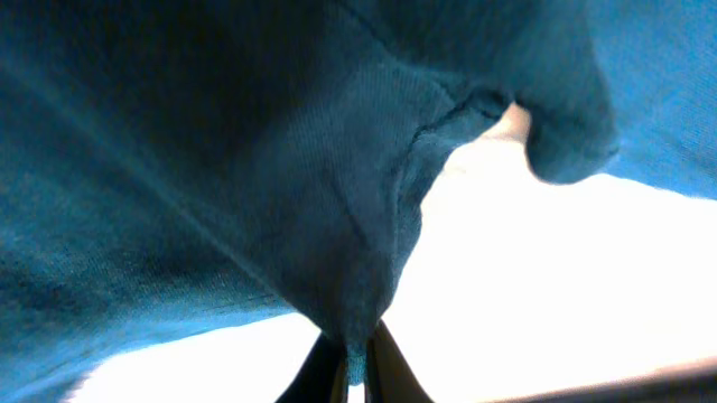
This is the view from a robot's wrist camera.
| distant one of the surface at <287, 322>, the surface at <595, 353> | the surface at <595, 353> |
| the surface at <688, 380> behind the surface at <462, 226> (depth) | 6.6 inches |
| the surface at <489, 336> depth (from camera) | 6.1 inches |
| the surface at <590, 289> distance from lens | 5.8 inches |
